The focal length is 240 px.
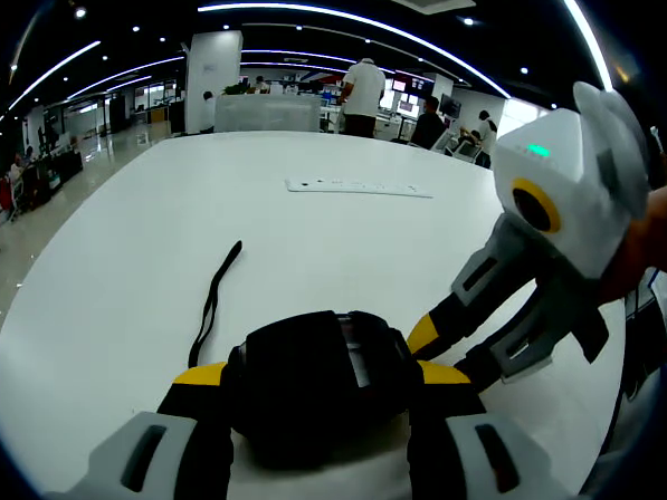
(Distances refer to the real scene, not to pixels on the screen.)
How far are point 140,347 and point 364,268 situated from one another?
223 millimetres

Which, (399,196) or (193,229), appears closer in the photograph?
(193,229)

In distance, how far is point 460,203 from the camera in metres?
0.486

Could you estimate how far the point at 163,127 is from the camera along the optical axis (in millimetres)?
3866

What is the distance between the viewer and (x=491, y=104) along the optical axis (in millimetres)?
4563

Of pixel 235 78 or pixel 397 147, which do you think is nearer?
pixel 397 147

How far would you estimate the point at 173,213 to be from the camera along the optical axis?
10.74 inches

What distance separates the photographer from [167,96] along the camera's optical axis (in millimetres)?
3656

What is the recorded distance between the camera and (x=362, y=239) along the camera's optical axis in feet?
0.941

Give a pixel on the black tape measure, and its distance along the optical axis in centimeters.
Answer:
(312,417), 6.3 centimeters

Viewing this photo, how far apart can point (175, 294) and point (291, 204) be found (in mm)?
204

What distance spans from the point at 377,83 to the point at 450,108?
2589 mm

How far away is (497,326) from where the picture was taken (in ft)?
0.657

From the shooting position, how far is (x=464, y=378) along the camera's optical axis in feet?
0.262

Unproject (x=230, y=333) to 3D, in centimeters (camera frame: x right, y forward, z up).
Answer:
(-7.7, 15.7, -6.2)

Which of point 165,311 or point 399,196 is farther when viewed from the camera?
point 399,196

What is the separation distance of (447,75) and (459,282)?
799.4cm

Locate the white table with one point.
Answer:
(117, 243)

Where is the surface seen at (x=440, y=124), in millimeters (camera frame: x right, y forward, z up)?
(1410, 2571, 1668)
